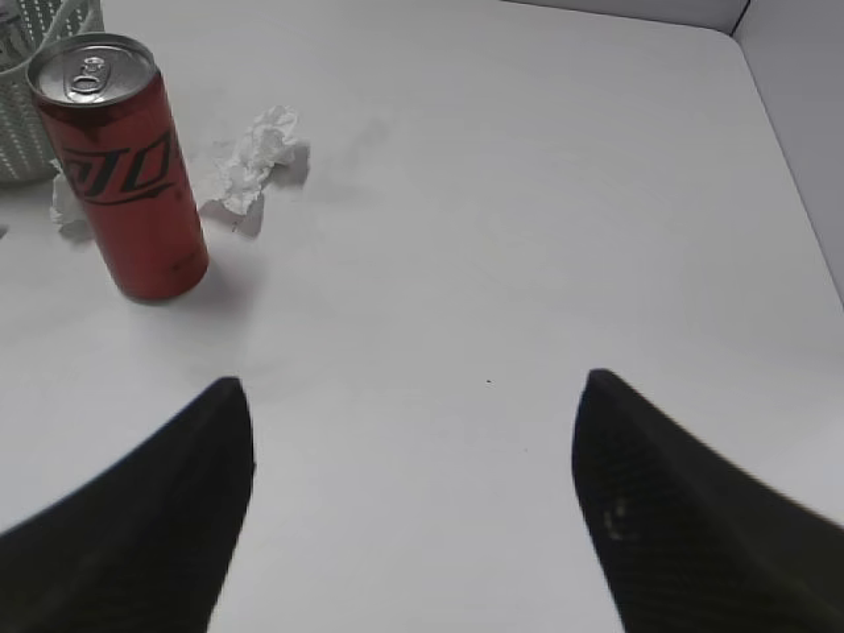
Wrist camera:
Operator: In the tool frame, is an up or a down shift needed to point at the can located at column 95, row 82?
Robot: Up
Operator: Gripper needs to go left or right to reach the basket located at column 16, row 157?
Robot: Left
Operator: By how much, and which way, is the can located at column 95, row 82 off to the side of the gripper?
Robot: 13.4 cm to the left
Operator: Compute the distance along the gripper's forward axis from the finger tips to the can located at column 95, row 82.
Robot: About 19.5 cm
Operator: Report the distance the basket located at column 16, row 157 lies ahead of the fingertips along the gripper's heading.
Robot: About 31.2 cm
